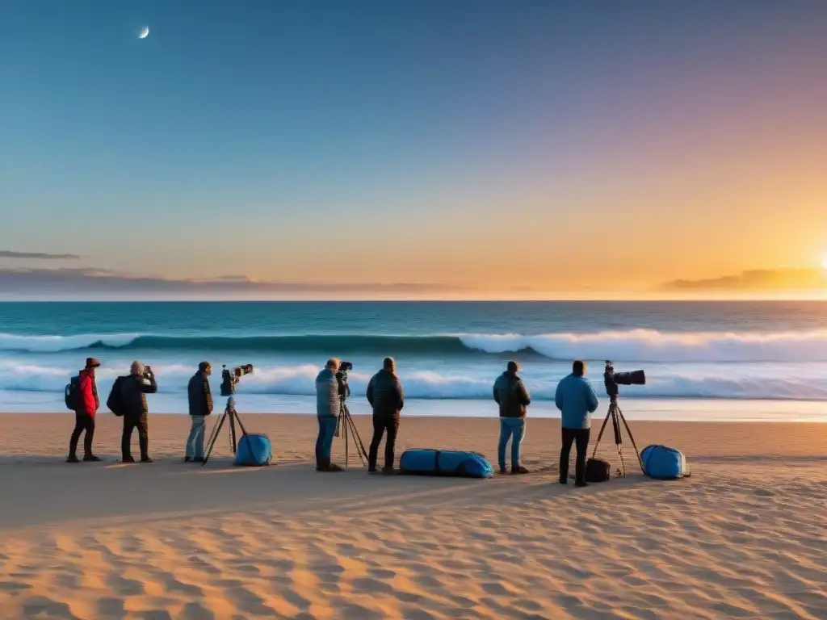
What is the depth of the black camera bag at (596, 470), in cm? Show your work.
Endpoints: (585, 470), (610, 470)
Actual size ≈ 29.0 cm
Size in the image = 610 - 585 = 25 px
Focal length ≈ 610 px
Depth = focal length · actual size / size in the image = 610 · 29.0 / 25 = 707.6 cm
